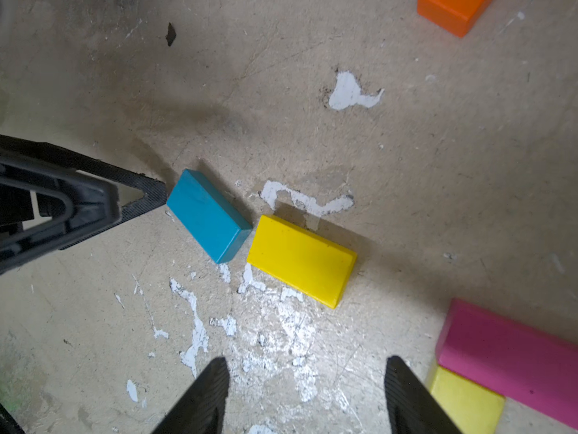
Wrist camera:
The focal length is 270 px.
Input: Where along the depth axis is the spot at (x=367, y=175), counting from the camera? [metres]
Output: The spot at (x=367, y=175) lies at roughly 0.151 metres from the camera.
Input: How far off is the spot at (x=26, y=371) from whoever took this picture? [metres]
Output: The estimated depth of the spot at (x=26, y=371) from the camera is 0.298 metres.
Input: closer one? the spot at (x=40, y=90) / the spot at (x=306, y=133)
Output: Checking the spot at (x=40, y=90) against the spot at (x=306, y=133), the one with less depth is the spot at (x=306, y=133).
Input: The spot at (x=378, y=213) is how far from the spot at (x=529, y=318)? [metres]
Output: The vector from the spot at (x=529, y=318) to the spot at (x=378, y=213) has a length of 0.083 metres.
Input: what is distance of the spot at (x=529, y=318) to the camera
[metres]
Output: The z-distance from the camera to the spot at (x=529, y=318) is 0.119 metres.
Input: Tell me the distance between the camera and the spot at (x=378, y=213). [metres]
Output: From the look of it, the spot at (x=378, y=213) is 0.148 metres from the camera.
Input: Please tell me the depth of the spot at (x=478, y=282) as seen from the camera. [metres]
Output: The distance between the lens and the spot at (x=478, y=282) is 0.128 metres.
